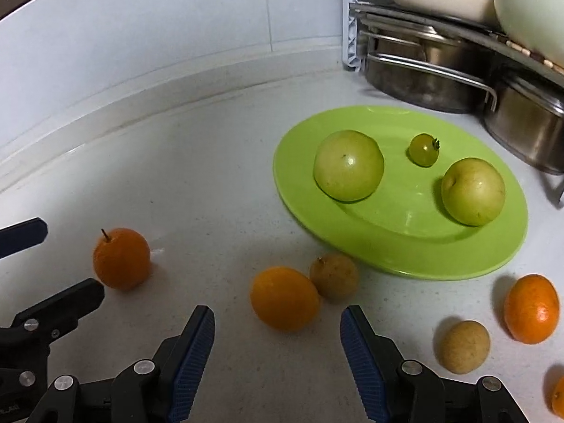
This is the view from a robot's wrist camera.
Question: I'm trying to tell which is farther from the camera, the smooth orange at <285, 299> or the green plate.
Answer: The green plate

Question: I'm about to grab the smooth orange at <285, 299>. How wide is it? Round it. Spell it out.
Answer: Three centimetres

